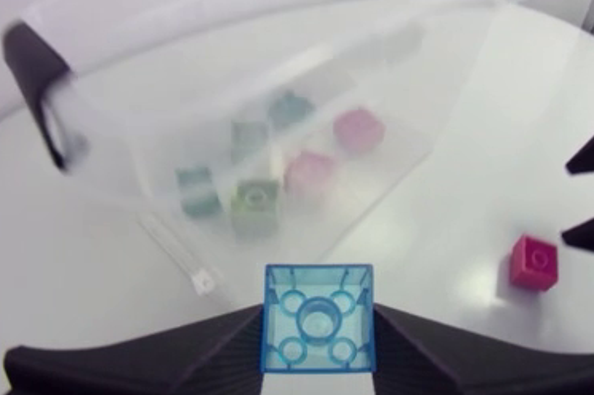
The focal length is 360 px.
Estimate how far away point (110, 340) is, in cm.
20.1
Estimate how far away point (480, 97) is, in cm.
36.9
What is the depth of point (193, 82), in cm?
24.2
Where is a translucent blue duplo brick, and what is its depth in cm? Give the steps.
Location: (319, 319)
Endpoints: (318, 265), (318, 373)
Apparent size = 373 - 265 = 108 px
Actual size ≈ 3.2 cm
Distance from the camera = focal length · actual size / apparent size = 360 · 3.2 / 108 = 10.7 cm
